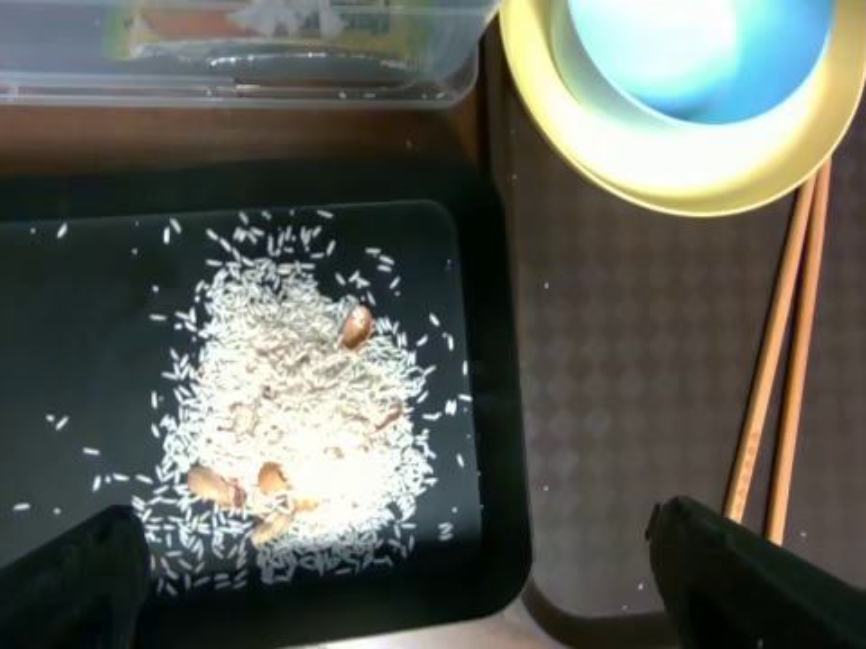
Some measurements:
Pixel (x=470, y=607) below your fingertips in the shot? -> yep
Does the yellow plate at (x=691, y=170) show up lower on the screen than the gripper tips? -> nope
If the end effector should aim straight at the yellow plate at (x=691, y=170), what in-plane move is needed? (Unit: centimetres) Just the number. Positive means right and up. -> 14.6, 1.5
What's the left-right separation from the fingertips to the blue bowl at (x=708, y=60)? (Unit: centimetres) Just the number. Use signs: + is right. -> 15.7
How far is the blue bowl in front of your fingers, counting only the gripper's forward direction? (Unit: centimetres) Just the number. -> 24.8
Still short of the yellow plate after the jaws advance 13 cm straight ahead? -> yep
